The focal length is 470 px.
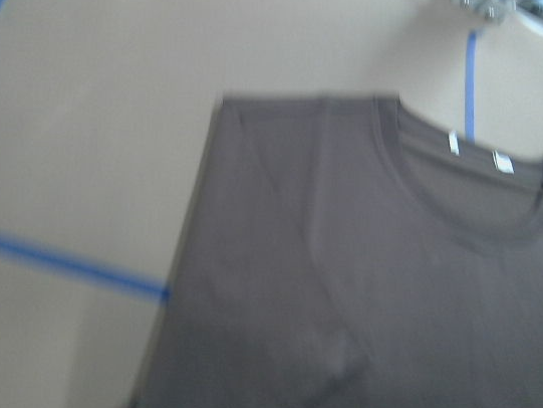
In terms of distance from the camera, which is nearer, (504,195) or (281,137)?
(281,137)

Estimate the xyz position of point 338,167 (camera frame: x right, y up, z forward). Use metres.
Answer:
(0.053, 0.029, 0.371)

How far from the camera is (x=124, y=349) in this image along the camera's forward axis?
26.6cm

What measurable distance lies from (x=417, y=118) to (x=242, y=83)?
0.163 metres

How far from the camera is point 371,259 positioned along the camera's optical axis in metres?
0.348

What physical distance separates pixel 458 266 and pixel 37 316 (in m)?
0.303

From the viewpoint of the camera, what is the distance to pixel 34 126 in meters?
0.299

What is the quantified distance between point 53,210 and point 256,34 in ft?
0.728

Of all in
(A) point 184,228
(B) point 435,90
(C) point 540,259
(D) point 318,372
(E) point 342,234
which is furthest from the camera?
(B) point 435,90

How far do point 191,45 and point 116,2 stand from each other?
0.065m

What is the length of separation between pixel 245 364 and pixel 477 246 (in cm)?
22.9

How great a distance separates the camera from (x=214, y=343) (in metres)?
0.265

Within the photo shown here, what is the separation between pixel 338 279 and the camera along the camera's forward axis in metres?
0.325

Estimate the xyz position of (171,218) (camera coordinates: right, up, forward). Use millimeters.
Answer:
(-66, -10, 307)

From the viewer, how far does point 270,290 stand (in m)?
0.298

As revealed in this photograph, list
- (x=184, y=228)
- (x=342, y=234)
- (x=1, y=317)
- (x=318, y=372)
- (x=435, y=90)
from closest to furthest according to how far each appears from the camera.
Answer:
(x=1, y=317)
(x=318, y=372)
(x=184, y=228)
(x=342, y=234)
(x=435, y=90)

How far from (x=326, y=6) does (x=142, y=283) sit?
31.0 cm

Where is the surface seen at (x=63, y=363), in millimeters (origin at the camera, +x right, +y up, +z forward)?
(-114, -88, 252)

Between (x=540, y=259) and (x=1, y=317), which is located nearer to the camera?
(x=1, y=317)

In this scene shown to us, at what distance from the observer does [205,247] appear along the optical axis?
1.002 ft

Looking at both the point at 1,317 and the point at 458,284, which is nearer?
the point at 1,317

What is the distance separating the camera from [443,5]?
499 millimetres

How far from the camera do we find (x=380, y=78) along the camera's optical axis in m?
0.428
